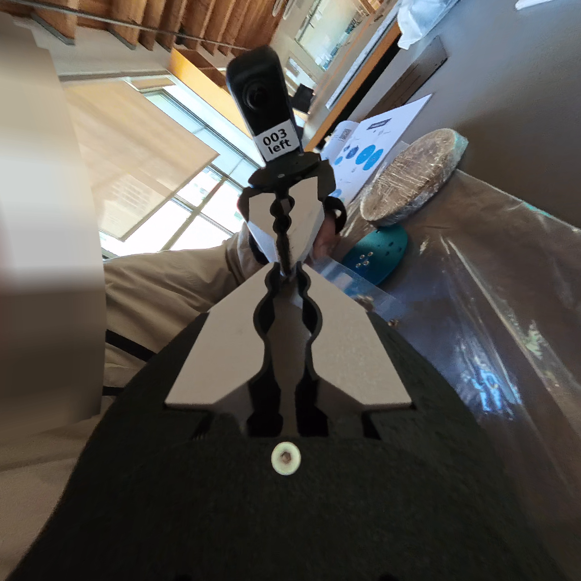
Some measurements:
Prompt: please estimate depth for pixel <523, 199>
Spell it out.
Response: one hundred thirty millimetres

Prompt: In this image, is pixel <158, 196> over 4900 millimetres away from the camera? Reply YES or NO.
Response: NO

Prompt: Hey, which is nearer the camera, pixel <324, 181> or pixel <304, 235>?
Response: pixel <304, 235>

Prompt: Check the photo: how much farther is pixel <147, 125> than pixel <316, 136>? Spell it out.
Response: one thousand eight hundred eighteen millimetres

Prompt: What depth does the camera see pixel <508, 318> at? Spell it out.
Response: one hundred seven millimetres

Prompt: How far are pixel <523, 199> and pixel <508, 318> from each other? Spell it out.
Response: seventy-one millimetres

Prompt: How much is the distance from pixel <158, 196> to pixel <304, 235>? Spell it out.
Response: two thousand six hundred twenty-four millimetres

